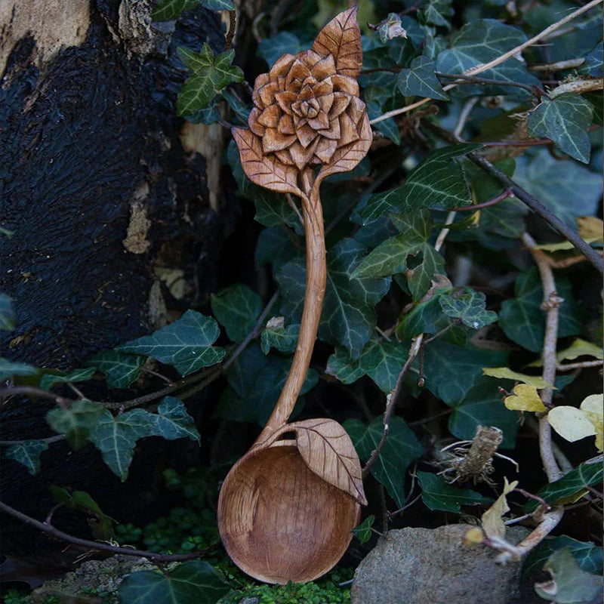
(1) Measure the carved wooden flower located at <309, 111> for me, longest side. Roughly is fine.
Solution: 0.09 m.
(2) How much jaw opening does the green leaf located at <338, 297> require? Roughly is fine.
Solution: 0.05 m.
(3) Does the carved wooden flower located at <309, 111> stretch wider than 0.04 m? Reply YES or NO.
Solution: YES.
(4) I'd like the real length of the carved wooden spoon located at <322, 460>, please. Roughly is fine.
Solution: 0.25 m.
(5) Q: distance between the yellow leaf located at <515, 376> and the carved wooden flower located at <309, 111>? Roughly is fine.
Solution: 0.16 m.
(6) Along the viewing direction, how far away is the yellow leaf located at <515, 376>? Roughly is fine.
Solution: 0.48 m.
